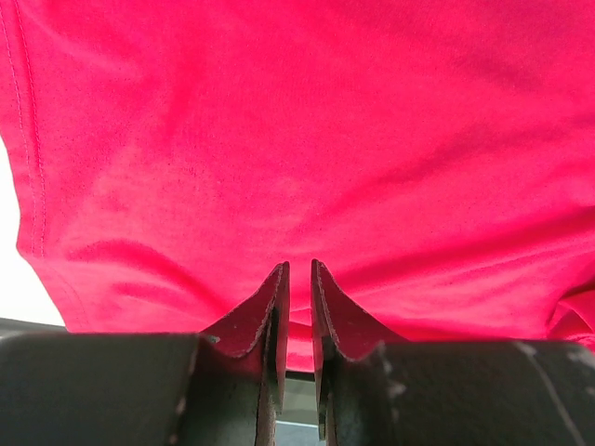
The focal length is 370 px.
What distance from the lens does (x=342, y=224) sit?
0.211 meters

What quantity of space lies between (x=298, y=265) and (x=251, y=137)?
0.313ft

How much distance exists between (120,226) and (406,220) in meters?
0.171

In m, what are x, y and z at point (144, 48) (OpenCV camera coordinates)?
(-0.065, -0.072, 0.148)

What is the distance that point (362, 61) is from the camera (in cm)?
14.9

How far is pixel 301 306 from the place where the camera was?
0.266 m

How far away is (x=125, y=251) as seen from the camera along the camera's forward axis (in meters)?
0.236

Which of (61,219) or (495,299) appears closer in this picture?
(61,219)

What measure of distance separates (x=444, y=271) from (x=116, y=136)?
20.2 centimetres

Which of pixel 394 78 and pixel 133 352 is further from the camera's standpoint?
pixel 394 78

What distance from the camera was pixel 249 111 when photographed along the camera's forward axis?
16.6 centimetres

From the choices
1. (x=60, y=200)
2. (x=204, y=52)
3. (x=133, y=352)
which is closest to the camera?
(x=133, y=352)

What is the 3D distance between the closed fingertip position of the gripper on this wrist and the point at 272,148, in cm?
6.5

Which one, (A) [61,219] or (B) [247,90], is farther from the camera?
(A) [61,219]

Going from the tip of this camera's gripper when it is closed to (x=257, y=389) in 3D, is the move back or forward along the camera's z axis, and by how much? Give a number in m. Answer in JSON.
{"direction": "back", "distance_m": 0.091}

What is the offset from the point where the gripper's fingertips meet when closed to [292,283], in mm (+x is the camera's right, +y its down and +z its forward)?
(-5, 22, 102)

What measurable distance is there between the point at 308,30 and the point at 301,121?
0.039 m

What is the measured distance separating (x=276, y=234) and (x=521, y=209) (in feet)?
0.449

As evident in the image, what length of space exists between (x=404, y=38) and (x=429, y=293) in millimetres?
171

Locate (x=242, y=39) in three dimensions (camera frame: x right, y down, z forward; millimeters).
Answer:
(-24, -74, 144)

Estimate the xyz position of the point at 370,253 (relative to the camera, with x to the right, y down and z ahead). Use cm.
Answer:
(4.2, 1.8, 22.6)

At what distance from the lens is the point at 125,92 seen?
16.2 cm

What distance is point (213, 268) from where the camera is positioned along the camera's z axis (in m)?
0.246

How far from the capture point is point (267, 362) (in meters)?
0.073

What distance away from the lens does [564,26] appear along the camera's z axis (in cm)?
13.6

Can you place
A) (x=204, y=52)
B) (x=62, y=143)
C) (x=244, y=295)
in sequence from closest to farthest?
(x=204, y=52), (x=62, y=143), (x=244, y=295)

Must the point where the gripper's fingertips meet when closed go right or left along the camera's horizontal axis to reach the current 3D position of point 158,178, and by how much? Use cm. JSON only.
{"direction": "left", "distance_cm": 7.6}
